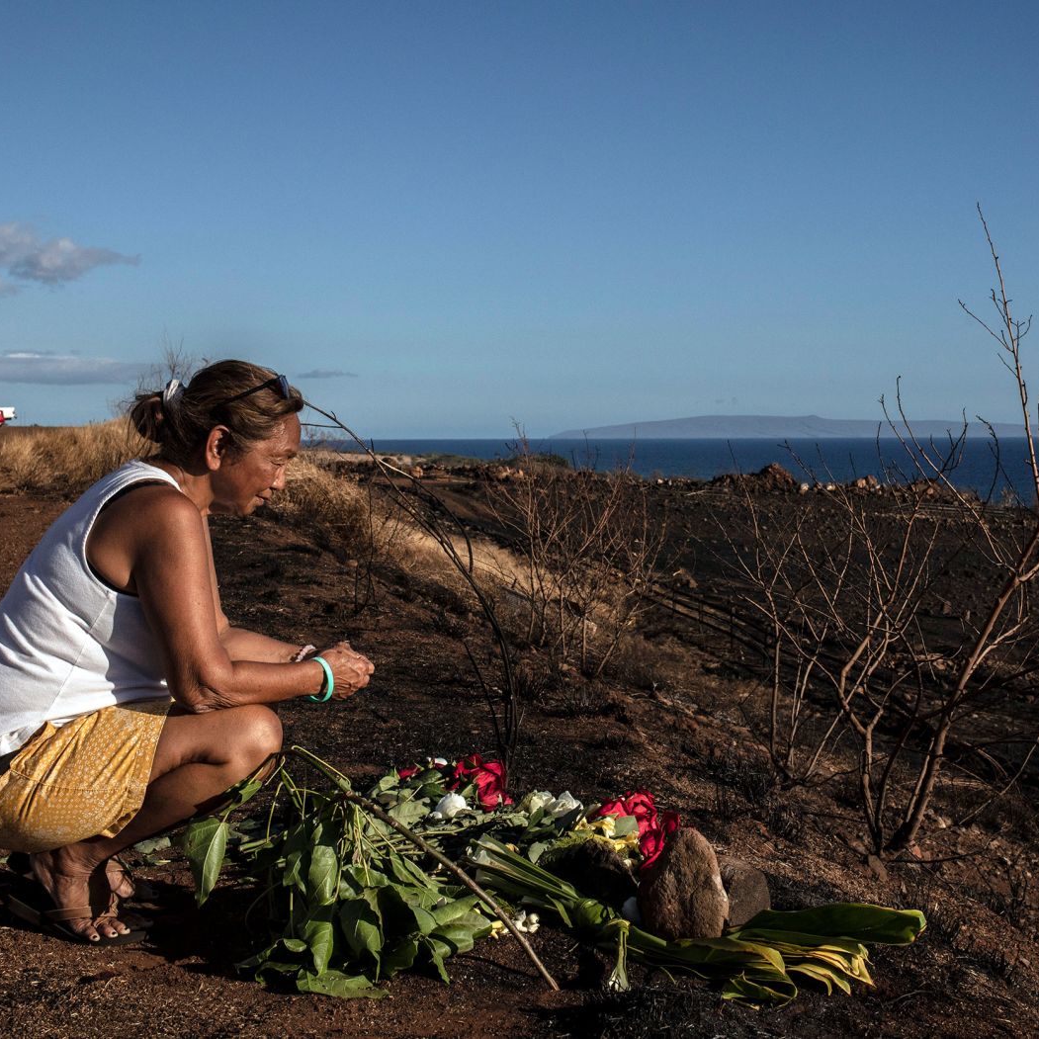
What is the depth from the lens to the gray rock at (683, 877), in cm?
267.0
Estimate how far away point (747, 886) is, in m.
2.832
